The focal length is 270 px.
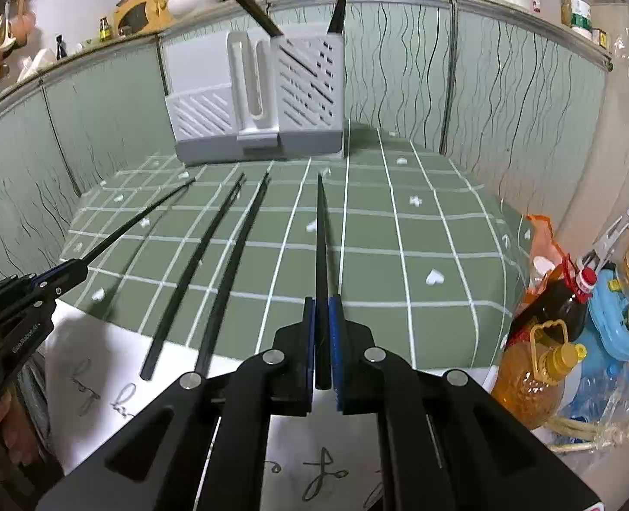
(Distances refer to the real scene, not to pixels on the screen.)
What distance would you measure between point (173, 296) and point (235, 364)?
0.078m

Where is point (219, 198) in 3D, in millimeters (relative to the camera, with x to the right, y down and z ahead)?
(-104, -62, 275)

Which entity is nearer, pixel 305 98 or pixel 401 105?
pixel 305 98

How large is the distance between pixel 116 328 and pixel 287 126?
286 mm

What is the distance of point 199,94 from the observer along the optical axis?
26.9cm

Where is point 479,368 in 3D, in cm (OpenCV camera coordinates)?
(11.6, 8.2, 14.9)

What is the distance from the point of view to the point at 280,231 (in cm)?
22.9

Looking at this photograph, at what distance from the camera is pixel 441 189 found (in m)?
0.267

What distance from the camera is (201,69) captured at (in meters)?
0.259

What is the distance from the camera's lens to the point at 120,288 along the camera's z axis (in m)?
0.193

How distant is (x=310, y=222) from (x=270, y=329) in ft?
0.350

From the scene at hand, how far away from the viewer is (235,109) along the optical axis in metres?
0.286

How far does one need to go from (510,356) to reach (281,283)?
0.395m

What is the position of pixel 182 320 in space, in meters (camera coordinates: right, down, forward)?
(-0.095, 0.048, 0.170)

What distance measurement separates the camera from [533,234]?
0.270m

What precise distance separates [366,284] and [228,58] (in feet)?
0.948

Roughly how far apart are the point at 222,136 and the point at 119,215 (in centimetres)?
17.1

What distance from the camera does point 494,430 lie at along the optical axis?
0.047m

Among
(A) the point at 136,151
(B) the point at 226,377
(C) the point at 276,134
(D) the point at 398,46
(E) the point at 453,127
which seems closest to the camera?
(B) the point at 226,377

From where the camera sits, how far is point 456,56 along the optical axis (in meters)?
0.388

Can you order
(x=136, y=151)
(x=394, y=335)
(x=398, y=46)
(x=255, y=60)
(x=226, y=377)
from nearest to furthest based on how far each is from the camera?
(x=226, y=377)
(x=394, y=335)
(x=255, y=60)
(x=398, y=46)
(x=136, y=151)

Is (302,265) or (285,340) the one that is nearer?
(285,340)

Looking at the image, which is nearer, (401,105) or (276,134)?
(276,134)
